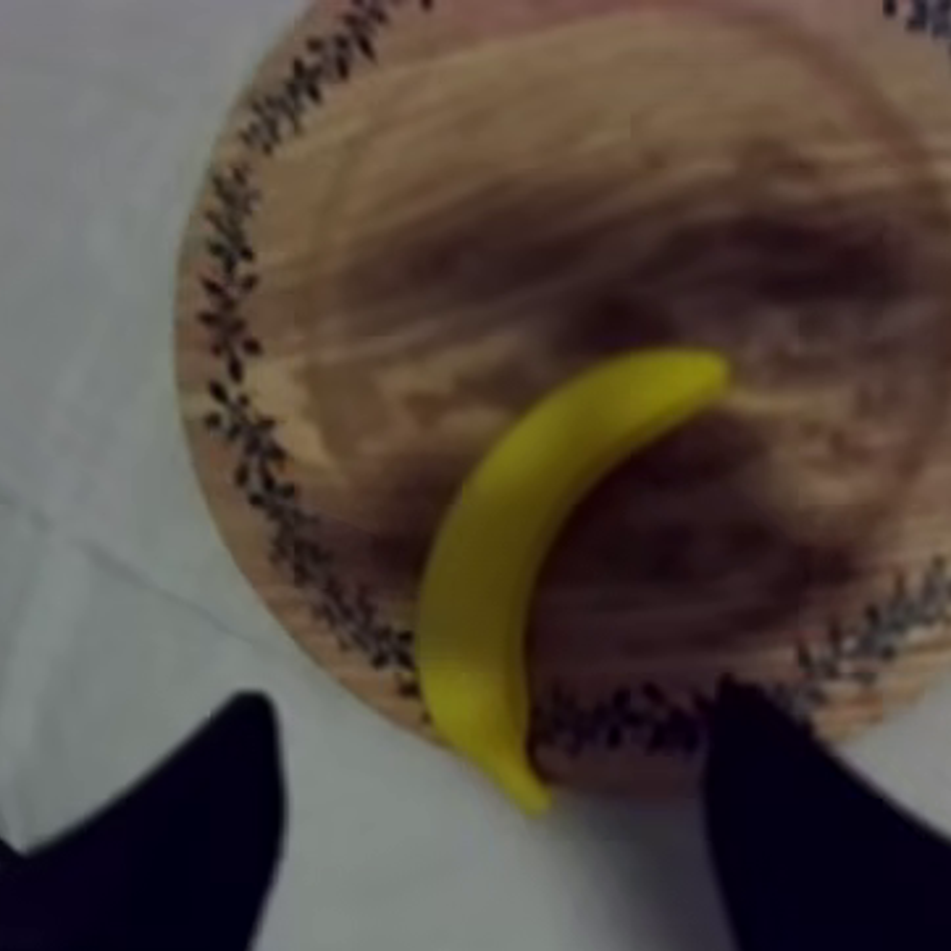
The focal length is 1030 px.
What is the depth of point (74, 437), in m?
0.35
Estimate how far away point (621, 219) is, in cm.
31.2
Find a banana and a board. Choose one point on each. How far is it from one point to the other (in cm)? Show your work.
Banana: pixel (542, 539), depth ≈ 29.1 cm
Board: pixel (676, 264), depth ≈ 30.9 cm
Offset across the image ≈ 9.4 cm
Depth offset = 30.9 - 29.1 = 1.8 cm
Total distance = sqrt(offset across the image^2 + depth offset^2) = sqrt(9.4^2 + 1.8^2) = 9.6 cm
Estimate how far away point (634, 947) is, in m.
0.32
